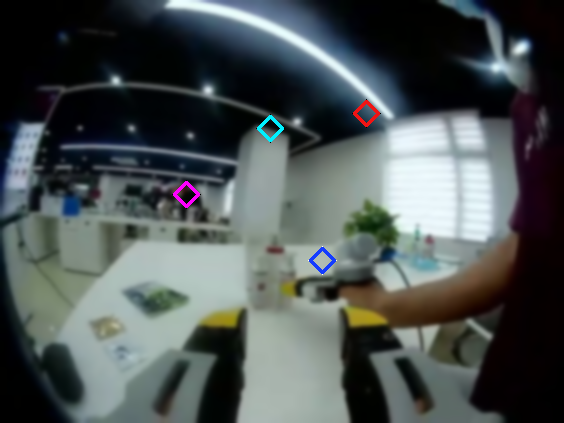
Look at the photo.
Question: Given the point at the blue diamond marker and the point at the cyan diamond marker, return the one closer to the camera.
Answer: The point at the blue diamond marker.

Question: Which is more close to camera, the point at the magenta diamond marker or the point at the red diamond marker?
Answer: The point at the red diamond marker.

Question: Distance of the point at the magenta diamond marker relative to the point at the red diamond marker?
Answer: 349 centimetres.

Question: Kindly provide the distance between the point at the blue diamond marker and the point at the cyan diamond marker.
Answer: 297 centimetres.

